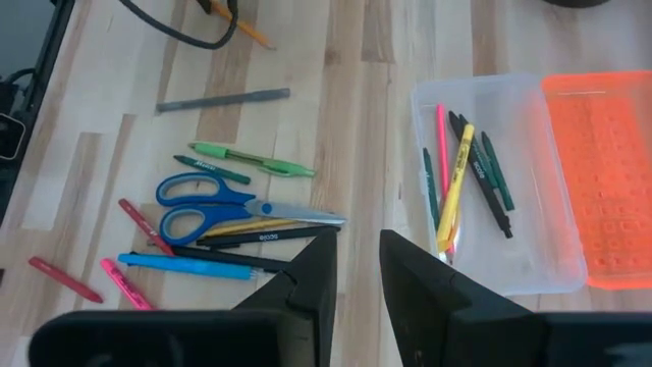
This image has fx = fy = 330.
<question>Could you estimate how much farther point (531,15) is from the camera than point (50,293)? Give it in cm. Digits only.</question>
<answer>7.9</answer>
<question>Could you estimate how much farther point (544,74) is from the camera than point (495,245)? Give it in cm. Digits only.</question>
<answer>5.2</answer>
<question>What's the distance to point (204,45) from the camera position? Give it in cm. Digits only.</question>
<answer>39.3</answer>
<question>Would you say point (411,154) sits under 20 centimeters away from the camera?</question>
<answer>no</answer>
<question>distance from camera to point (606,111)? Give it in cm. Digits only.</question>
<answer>36.6</answer>
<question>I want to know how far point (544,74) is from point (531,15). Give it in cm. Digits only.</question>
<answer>8.2</answer>
